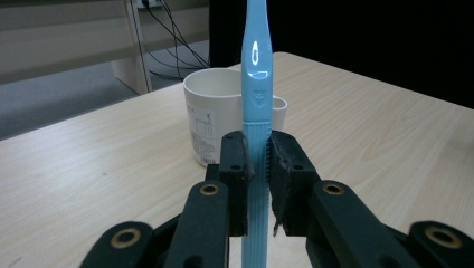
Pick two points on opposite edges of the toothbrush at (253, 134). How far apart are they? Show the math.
Real size ~ 1.1 cm
Edge pixels: (243, 134), (269, 134)
Size in pixels = 269 - 243 = 26 px
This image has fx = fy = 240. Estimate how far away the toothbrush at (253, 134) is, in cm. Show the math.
Distance = focal length * real size / size in pixels = 240 * 1.1 / 26 = 10.2 cm
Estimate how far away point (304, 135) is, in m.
0.342
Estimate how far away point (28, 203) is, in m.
0.236
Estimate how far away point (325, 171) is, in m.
0.286
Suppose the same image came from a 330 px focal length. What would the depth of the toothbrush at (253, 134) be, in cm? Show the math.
Distance = focal length * real size / size in pixels = 330 * 1.1 / 26 = 14.0 cm
